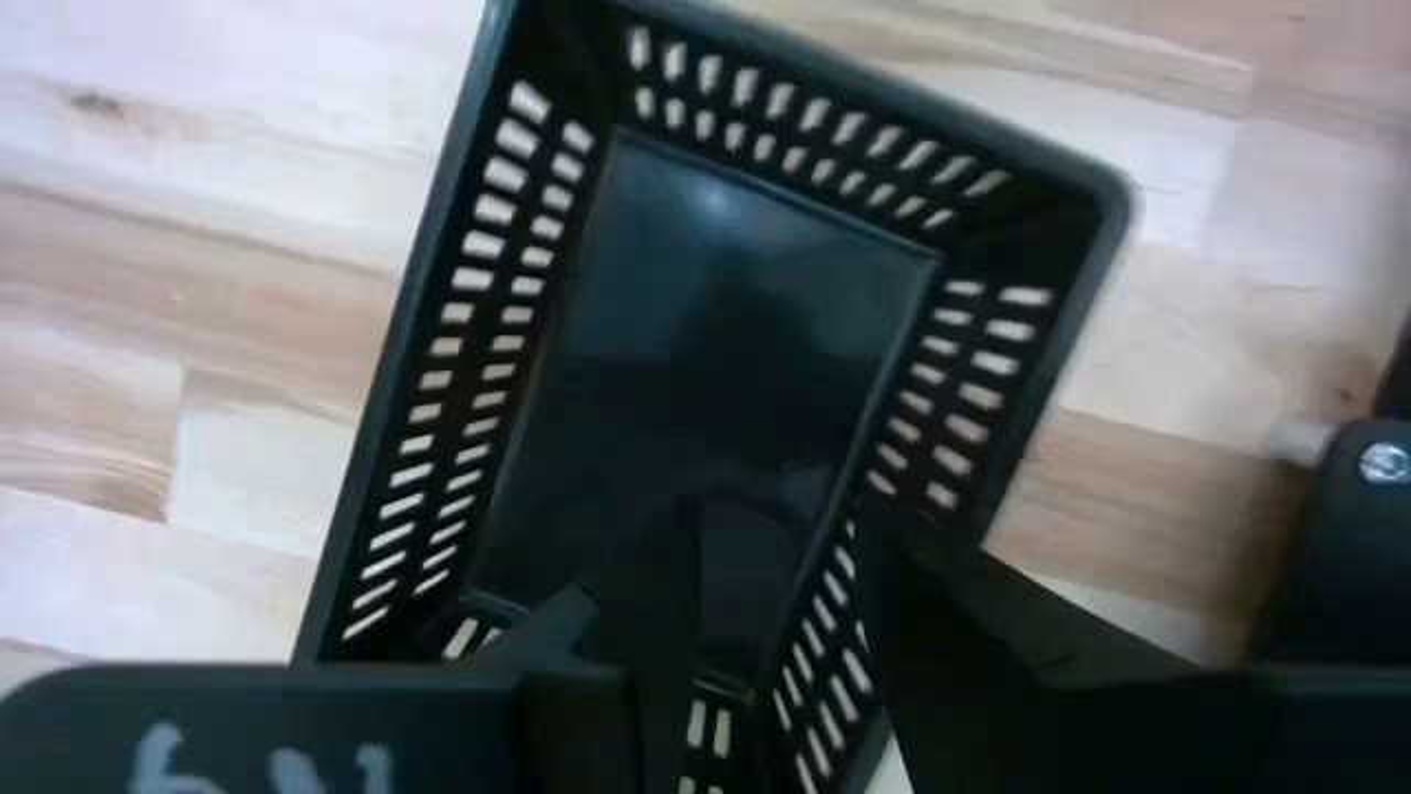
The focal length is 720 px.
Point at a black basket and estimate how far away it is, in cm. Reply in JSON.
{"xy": [757, 267], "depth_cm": 17.3}
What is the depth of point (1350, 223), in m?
0.171
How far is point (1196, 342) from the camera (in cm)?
17.6
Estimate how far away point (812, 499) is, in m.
0.182
